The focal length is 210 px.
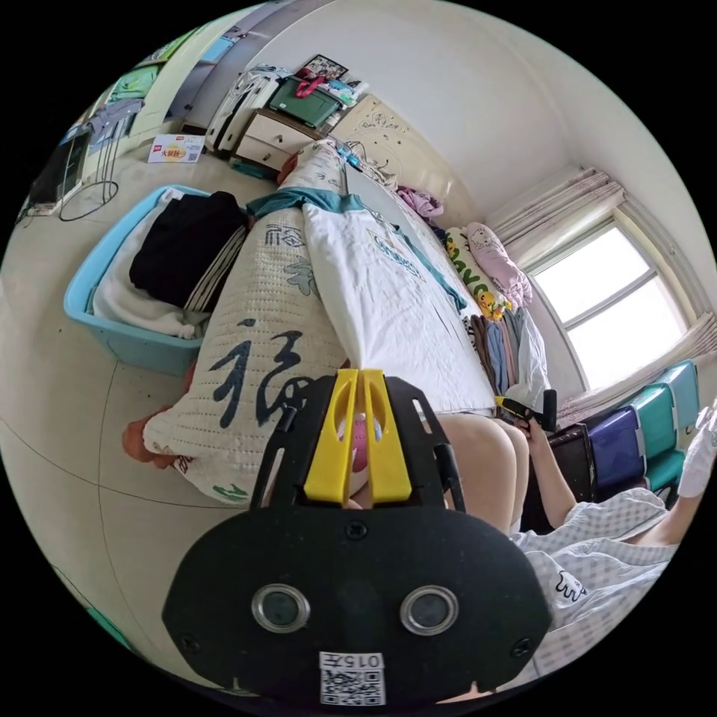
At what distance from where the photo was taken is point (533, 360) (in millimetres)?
638

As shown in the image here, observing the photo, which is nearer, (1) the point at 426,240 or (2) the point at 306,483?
(2) the point at 306,483

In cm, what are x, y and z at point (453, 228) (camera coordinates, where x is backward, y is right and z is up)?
(-174.8, 92.5, 137.1)

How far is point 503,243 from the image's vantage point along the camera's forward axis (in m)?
1.845

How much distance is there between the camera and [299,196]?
35.3 cm

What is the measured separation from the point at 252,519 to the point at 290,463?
0.025 metres

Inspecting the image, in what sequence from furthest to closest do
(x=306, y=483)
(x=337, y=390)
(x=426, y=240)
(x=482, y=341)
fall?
(x=426, y=240) > (x=482, y=341) > (x=337, y=390) > (x=306, y=483)

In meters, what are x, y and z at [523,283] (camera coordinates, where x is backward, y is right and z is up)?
(-1.342, 1.325, 0.664)

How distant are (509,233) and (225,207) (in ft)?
8.905

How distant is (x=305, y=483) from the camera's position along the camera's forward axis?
0.062 metres

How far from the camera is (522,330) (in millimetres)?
700

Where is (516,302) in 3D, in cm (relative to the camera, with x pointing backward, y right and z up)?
(-144.1, 129.7, 52.4)

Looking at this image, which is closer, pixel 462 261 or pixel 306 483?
pixel 306 483

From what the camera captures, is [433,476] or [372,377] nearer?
[433,476]

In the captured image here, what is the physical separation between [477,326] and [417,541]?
85.6 cm

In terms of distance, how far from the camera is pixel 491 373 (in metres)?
0.691

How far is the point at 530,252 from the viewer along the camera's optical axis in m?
1.601

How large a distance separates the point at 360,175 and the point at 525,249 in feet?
6.112

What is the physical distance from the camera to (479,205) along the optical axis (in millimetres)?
1945

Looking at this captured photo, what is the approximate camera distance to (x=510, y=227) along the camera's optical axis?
1.772 meters

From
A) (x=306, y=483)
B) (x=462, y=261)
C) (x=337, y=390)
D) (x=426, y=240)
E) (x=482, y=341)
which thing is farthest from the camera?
(x=462, y=261)

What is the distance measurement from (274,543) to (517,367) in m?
0.881

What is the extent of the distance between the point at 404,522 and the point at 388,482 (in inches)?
0.68
